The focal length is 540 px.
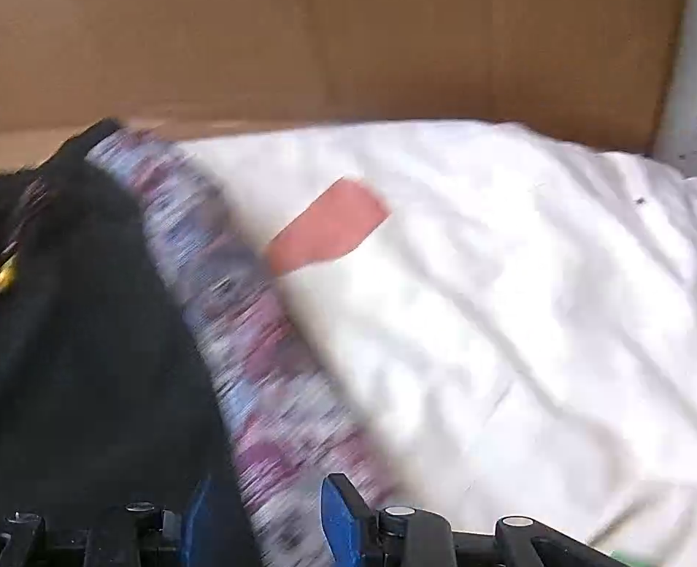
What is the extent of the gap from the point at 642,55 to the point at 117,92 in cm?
41.1

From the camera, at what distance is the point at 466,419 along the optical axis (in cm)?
20.9

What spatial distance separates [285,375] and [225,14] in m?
0.270

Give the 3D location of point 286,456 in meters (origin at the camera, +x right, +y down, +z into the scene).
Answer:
(-0.022, 0.063, 0.191)

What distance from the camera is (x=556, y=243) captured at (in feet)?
0.850

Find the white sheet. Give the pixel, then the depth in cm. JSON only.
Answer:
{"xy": [538, 314], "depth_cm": 23.9}

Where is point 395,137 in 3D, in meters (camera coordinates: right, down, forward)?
(0.031, -0.092, 0.335)

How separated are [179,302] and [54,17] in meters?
0.328

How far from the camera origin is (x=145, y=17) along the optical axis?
0.364 metres

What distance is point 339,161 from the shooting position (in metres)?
0.332

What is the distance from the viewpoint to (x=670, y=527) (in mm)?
163

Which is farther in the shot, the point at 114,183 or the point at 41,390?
the point at 114,183

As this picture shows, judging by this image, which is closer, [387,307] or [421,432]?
[421,432]

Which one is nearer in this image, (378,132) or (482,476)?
(482,476)

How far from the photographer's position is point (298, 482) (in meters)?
0.183

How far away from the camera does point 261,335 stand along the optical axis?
0.750 ft

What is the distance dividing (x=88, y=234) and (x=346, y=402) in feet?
0.585

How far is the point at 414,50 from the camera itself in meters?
0.330
